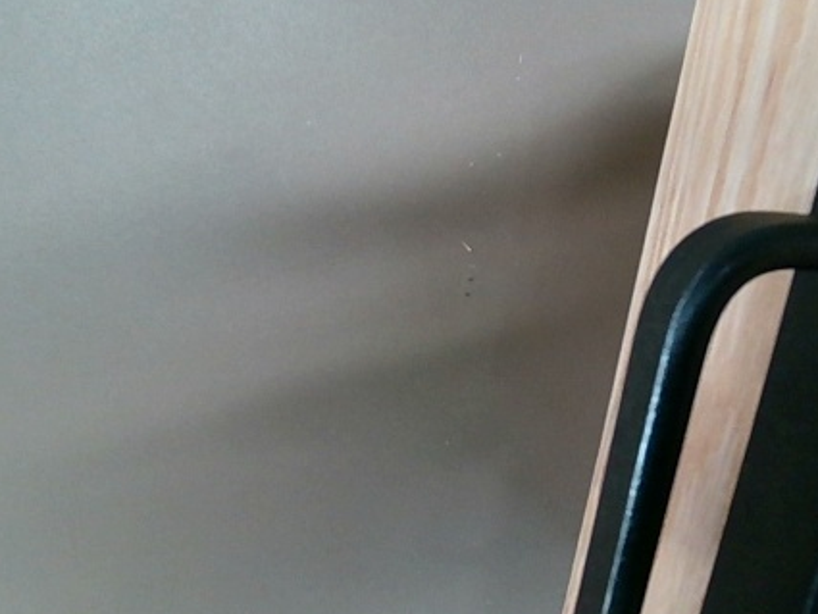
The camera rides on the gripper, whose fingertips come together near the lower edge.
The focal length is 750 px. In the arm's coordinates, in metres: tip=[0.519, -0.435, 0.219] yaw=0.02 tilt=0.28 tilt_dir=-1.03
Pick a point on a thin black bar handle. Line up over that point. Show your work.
Thin black bar handle: pixel (645, 472)
Spot straight below the gripper: (342, 301)
Offset right in the image ≈ 0.039 m
Offset up in the image ≈ 0.053 m (as if seen from straight overhead; perspective puts the point's pixel below the landing spot)
Image right, in the arm's axes = (cos(yaw), sin(yaw)) = (cos(0.02), sin(0.02)) = (1.000, 0.020)
Image up, in the arm's axes = (-sin(yaw), cos(yaw)) = (-0.020, 1.000)
Move = offset right × image right + offset up × image up = 0.039 × (1.000, 0.020) + 0.053 × (-0.020, 1.000) = (0.038, 0.054) m
Goal = tip + move = (0.519, -0.435) + (0.038, 0.054) = (0.557, -0.381) m
Distance to move = √(0.038² + 0.054²) = 0.066 m
Lined up before the move (within 0.02 m)? 0.066 ≥ 0.02, so no
